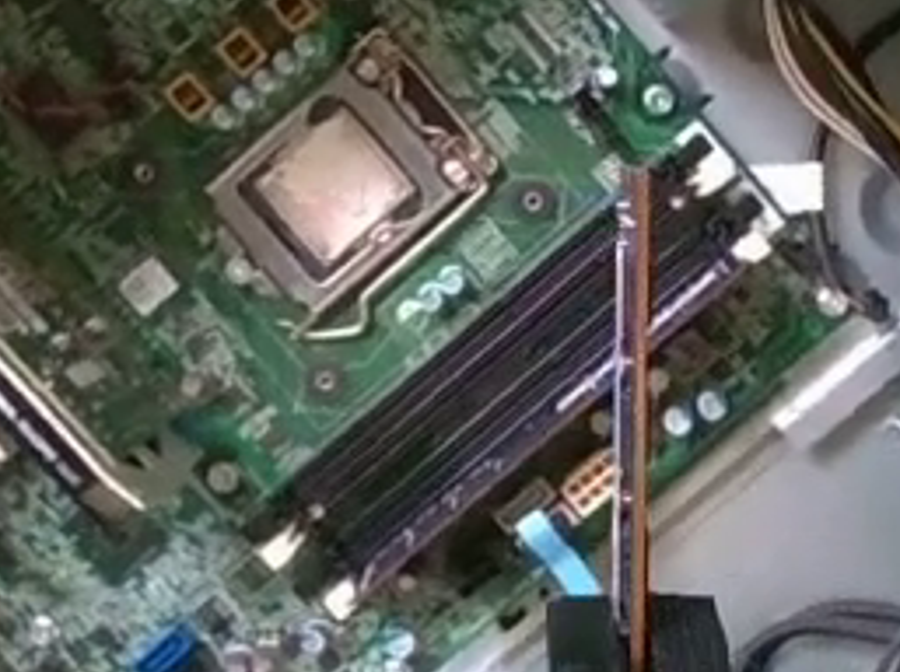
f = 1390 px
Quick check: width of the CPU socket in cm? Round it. A gripper closing on the CPU socket needs an opening of about 7 cm.
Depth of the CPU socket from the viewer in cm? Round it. The camera is separated from the CPU socket by 37 cm.
